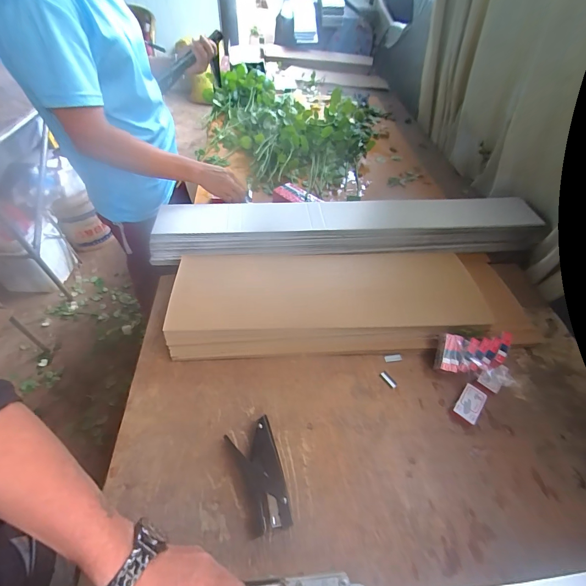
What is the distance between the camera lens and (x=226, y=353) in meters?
0.590

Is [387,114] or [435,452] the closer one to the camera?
[435,452]

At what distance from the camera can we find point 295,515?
0.449m

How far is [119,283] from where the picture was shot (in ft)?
5.287

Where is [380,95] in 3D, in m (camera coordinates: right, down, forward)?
(0.435, -0.978, 1.535)

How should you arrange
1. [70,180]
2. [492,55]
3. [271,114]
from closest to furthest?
1. [492,55]
2. [271,114]
3. [70,180]

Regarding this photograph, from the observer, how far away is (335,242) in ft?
2.531

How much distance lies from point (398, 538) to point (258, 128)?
1252 mm

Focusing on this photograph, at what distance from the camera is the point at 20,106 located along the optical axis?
47.59 inches

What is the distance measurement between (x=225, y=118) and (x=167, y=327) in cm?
105.3

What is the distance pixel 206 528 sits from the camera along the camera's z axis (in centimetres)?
43.6

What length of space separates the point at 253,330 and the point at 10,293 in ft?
5.210

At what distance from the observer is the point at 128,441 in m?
0.500

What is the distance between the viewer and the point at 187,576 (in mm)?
315

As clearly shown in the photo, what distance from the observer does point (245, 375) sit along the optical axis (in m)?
0.583

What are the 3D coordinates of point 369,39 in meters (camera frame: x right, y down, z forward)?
(0.513, -1.692, 2.068)

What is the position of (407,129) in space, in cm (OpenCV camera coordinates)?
(49.0, -70.0, 132.3)

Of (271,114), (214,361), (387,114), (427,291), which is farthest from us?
(387,114)

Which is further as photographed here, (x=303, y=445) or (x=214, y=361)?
(x=214, y=361)

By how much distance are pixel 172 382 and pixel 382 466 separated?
38.8 centimetres

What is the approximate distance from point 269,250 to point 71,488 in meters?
0.577

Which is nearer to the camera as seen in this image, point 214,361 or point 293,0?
point 214,361

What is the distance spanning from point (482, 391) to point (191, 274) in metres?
0.637
